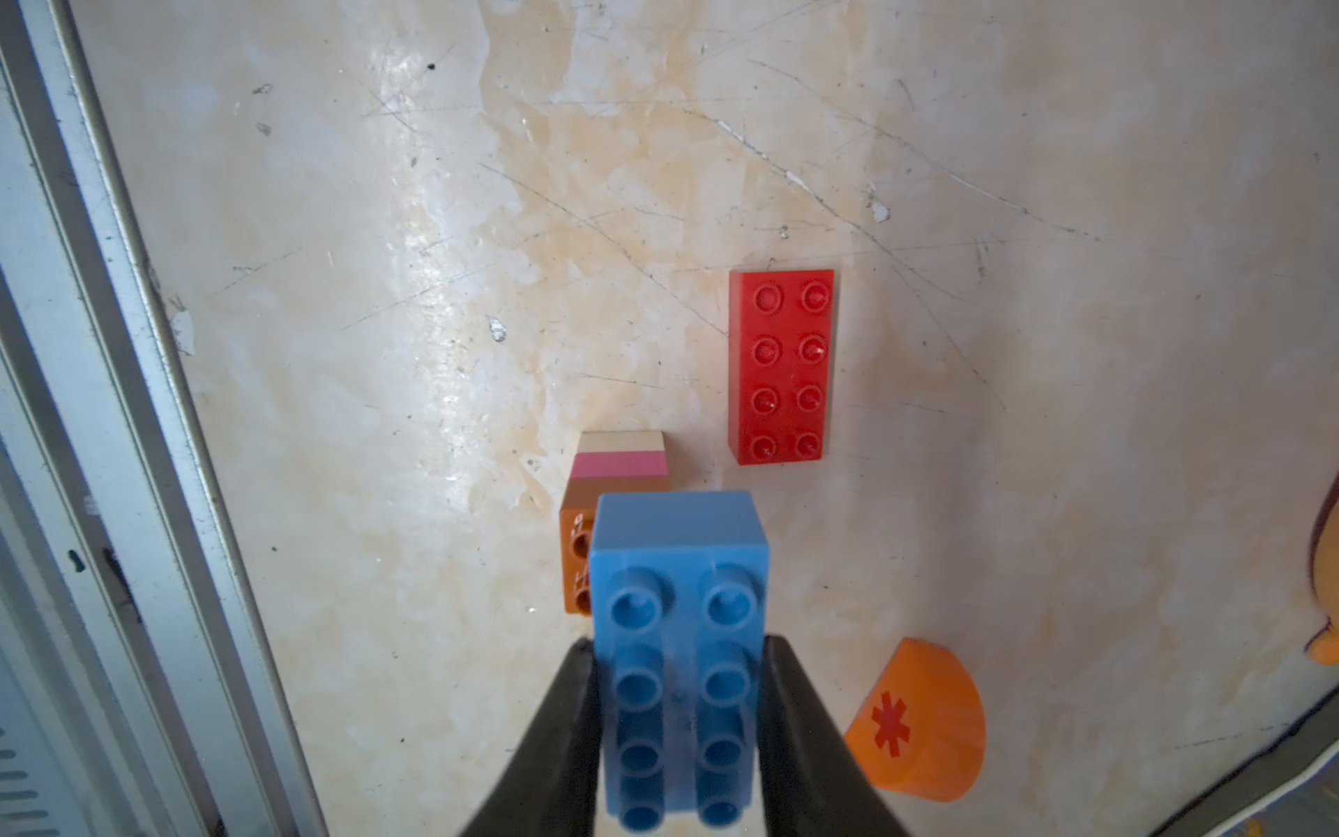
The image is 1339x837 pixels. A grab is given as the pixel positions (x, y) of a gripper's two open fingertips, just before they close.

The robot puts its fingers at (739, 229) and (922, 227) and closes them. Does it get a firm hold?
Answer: No

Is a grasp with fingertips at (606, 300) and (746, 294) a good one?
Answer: No

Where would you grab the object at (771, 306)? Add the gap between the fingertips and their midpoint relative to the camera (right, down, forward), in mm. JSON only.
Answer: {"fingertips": [[699, 368], [841, 361]], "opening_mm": 54, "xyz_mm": [36, -16, 176]}

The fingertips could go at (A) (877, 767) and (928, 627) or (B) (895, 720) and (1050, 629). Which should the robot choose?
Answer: A

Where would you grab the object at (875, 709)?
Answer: [[856, 765], [964, 643]]

